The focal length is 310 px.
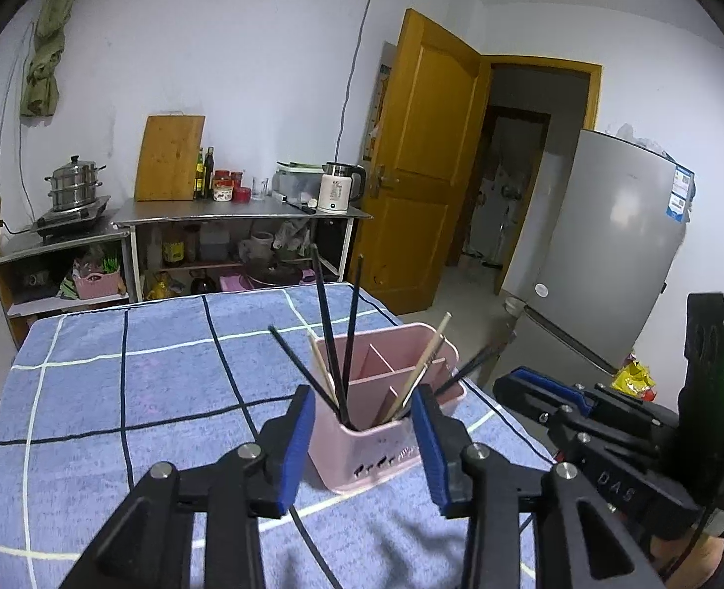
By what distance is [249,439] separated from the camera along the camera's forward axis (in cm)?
31.1

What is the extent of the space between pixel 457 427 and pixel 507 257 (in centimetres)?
324.6

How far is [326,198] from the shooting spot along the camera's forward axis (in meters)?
1.37

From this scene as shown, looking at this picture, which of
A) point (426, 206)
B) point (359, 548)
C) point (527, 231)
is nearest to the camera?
point (359, 548)

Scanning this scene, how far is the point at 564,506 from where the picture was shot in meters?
0.05

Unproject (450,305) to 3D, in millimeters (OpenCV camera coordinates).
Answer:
(756, 86, 2524)

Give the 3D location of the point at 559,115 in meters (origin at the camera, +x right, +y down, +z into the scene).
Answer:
(1.868, -1.740, 2.080)

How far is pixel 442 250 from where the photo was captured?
6.960ft

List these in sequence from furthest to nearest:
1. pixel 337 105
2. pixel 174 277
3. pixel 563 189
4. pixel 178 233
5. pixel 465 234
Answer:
pixel 465 234 → pixel 563 189 → pixel 337 105 → pixel 174 277 → pixel 178 233

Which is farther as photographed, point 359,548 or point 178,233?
point 178,233

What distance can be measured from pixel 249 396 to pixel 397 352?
20.0cm

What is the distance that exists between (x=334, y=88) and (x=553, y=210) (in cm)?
219.7

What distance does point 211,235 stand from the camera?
140.2 cm

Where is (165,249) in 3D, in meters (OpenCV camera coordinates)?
(-0.967, -0.236, 1.274)

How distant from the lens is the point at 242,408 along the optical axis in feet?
1.12

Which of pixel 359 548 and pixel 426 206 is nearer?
pixel 359 548

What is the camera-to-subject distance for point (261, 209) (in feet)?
4.22

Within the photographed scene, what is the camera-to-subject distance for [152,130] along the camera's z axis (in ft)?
3.50

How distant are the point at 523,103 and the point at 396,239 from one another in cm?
227.4

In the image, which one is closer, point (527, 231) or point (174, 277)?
point (174, 277)

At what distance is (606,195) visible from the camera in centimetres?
77.7

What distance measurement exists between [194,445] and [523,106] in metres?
3.51

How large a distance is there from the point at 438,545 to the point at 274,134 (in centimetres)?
176.7
